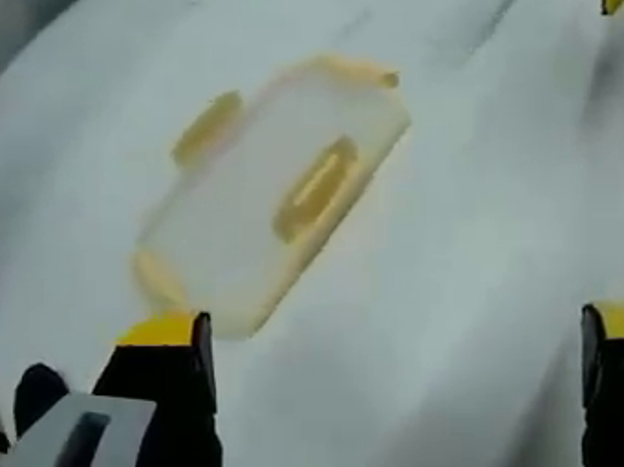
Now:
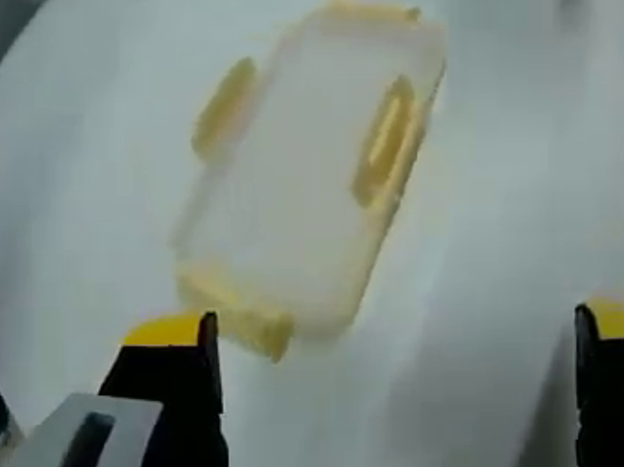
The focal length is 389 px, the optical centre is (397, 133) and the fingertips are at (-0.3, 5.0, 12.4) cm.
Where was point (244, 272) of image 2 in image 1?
[189, 272]
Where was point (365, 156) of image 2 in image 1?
[290, 199]
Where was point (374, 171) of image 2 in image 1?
[300, 212]
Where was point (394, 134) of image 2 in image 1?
[327, 184]
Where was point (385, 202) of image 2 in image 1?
[308, 240]
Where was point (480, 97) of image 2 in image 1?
[443, 156]
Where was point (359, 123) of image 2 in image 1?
[299, 169]
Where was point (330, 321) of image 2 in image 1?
[237, 328]
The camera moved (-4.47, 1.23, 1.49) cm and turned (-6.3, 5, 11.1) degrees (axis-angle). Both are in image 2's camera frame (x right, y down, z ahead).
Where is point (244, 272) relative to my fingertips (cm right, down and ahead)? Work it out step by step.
Match in image 1: (189, 272)
Lens distortion: too large to triangulate
Depth ≈ 16.8 cm
Right of the camera ≈ -7.4 cm
Down from the camera ≈ 6.6 cm
From the fingertips = (right, down, depth) - fingertips = (-7.4, 6.6, 16.8) - (-0.3, 5.0, 12.4) = (-7.1, 1.6, 4.4) cm
Between the fingers? no
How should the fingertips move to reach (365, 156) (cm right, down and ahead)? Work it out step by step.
Match in image 1: (290, 199)
Lens distortion: small
With the camera's turn undone = (290, 199) rotated by (6.3, -5, -11.1) degrees = (266, 180)
Disparity in x = 266 - 365 = -99 px
Pixels from centre = 266 - 397 = -131 px
Depth = (focal length · move right - pixels from centre · move ahead) / disparity = (389 · (-4.47) - (-131) · 1.49) / (-99) = (-1738.83 - (-195.19)) / (-99) = -1543.64 / (-99) = 15.6 cm
Right of the camera = (x - centre x) · depth / focal length = (365 - 397) · 15.6 / 389 = -1.3 cm
Down from the camera = (y - centre y) · depth / focal length = (156 - 133) · 15.6 / 389 = 0.9 cm
From the fingertips = (right, down, depth) - fingertips = (-1.3, 0.9, 15.6) - (-0.3, 5.0, 12.4) = (-1.0, -4.1, 3.2) cm
Between the fingers? no
